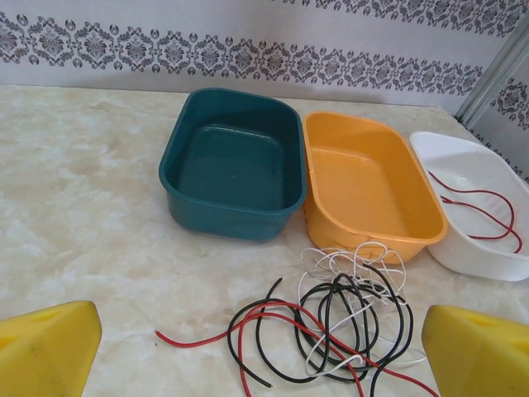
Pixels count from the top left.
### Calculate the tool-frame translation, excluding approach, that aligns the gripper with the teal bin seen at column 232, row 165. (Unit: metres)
left: 0.042, down: 0.089

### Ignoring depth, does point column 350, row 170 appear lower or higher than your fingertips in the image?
higher

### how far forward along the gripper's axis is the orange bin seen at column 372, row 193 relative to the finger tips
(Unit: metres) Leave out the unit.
0.372

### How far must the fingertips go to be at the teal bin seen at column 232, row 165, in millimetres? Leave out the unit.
388

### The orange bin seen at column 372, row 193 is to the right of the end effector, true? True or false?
true

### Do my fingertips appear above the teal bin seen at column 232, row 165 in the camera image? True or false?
false

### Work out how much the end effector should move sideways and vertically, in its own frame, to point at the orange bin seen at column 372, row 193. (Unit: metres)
right: 0.165, down: 0.131

